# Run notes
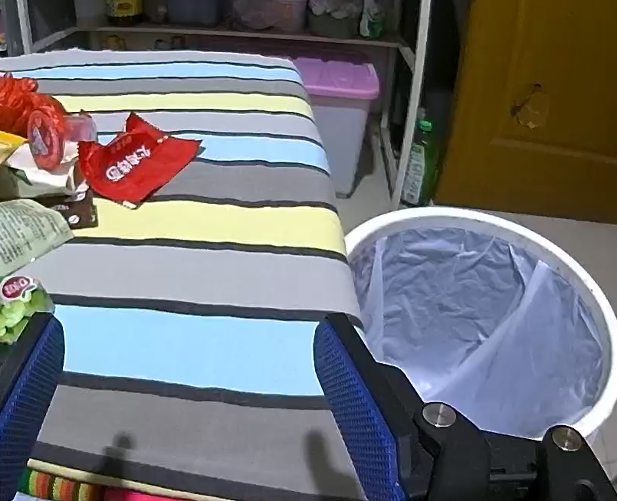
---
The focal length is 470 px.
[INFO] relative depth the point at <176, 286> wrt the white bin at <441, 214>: -16.7 cm
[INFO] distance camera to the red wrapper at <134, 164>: 33.3 cm
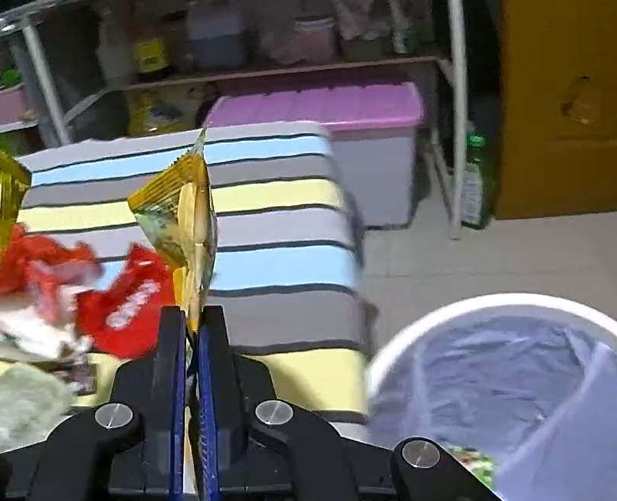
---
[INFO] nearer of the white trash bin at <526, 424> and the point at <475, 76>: the white trash bin at <526, 424>
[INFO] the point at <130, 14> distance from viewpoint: 114.6 cm
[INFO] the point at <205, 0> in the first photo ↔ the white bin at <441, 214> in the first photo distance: 109.7 cm
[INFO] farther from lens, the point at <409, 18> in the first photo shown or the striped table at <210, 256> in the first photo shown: the point at <409, 18> in the first photo shown
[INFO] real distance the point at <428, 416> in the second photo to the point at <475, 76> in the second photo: 99.7 cm
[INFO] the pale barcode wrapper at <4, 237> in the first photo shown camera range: 23.2 cm
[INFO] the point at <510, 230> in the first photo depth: 40.0 cm
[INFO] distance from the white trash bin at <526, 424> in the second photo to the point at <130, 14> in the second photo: 132.3 cm
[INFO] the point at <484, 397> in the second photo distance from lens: 40.0 cm
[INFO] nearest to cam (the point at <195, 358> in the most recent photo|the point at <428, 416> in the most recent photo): the point at <195, 358> in the most recent photo
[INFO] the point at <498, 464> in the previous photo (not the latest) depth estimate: 7.8 cm
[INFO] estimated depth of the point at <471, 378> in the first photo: 43.8 cm
